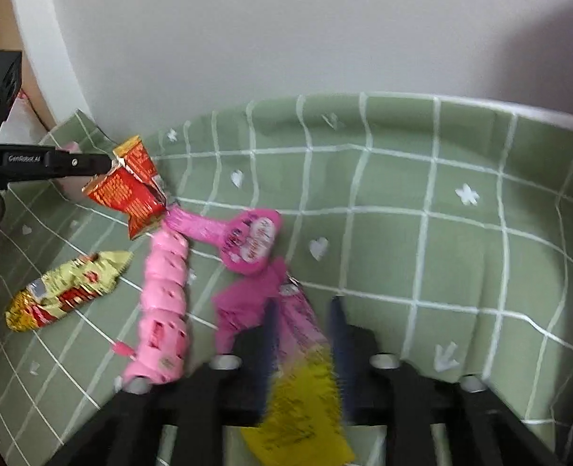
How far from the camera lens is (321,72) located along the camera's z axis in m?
0.195

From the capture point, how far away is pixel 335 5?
0.150 m

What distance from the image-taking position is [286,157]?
8.71 inches

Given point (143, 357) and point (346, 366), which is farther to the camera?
point (143, 357)

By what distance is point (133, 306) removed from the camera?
0.200 m

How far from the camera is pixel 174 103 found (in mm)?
274

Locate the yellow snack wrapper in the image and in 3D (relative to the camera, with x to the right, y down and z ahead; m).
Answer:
(65, 290), at (-0.193, 0.049, 0.198)

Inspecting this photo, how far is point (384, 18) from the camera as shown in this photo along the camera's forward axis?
0.145m

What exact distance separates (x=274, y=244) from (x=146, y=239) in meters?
0.123

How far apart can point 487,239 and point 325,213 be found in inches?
4.05

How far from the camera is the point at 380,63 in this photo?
6.73 inches

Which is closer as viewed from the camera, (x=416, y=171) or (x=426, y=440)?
(x=426, y=440)

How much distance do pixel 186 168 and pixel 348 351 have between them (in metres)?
0.265

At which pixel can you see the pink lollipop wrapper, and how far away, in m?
[250,240], 0.196 m

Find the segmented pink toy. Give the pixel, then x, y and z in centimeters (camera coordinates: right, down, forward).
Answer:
[162,309], at (-8.1, 4.9, 17.4)

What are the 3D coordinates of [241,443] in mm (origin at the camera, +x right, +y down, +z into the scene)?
(-27, 117, 132)

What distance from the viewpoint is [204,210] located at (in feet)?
0.836

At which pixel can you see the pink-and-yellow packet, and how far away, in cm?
(302,389), 13.9 cm

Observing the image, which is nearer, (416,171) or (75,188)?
(416,171)

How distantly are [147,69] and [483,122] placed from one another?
1.007 ft

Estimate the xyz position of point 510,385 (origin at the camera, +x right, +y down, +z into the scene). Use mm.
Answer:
(103, 71, 92)
